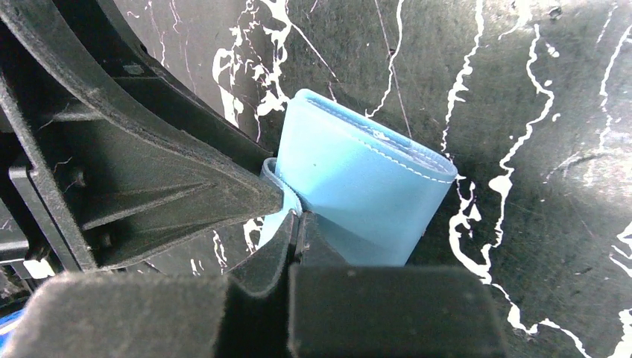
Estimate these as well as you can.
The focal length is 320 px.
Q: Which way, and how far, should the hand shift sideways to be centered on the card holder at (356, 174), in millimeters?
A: 23 mm to the right
